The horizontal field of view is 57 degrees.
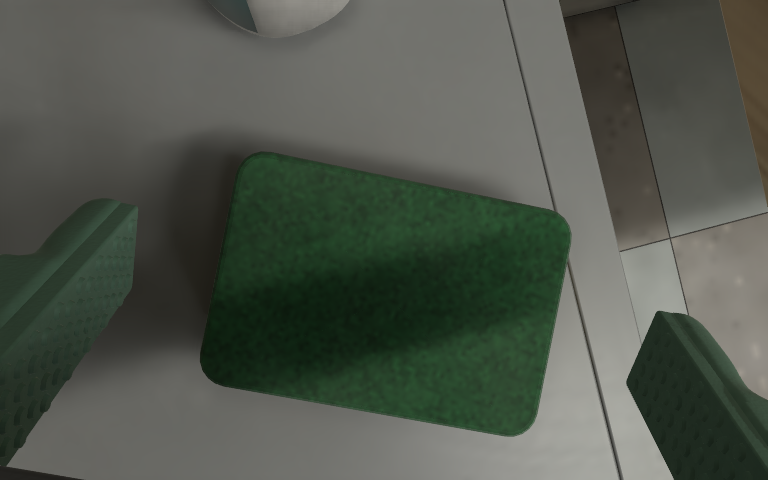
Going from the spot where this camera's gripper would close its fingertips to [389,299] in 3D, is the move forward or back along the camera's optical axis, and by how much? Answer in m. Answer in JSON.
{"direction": "forward", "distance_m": 0.041}

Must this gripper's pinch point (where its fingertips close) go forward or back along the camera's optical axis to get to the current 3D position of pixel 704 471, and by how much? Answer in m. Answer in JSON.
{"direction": "back", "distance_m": 0.029}

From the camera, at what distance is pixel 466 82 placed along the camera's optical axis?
226 mm

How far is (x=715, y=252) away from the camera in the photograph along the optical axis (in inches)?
45.30

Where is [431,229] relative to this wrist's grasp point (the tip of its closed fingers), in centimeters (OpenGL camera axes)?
(1.1, 1.5, -4.1)

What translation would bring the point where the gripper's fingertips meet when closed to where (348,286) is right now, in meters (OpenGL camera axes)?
(-0.012, 0.000, -0.040)

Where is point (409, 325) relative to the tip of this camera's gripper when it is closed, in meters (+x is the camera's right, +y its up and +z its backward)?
(0.005, -0.011, -0.041)

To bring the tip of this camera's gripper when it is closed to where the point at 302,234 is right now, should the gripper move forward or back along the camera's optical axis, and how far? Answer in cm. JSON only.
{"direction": "forward", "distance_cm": 3.8}

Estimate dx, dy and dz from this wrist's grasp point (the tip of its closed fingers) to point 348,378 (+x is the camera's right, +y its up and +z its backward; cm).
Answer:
(-1.2, -2.5, -4.0)

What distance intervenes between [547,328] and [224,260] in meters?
0.091

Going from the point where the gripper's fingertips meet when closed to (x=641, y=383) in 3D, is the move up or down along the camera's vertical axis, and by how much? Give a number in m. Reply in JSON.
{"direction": "down", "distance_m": 0.018}

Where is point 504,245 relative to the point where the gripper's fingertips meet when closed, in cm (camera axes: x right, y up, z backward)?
(3.1, 1.1, -4.3)

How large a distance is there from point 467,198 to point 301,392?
0.228 feet

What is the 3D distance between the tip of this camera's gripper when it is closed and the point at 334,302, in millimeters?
43

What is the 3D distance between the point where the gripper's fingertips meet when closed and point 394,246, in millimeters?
42

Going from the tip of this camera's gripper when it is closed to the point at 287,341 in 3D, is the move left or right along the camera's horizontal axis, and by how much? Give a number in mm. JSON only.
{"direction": "left", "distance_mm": 29}

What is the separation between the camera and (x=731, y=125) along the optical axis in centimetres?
114.9

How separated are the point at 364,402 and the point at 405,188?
0.195ft

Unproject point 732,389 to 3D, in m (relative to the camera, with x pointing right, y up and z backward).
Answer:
(0.062, -0.027, -0.126)

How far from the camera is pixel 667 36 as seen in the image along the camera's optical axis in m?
1.139
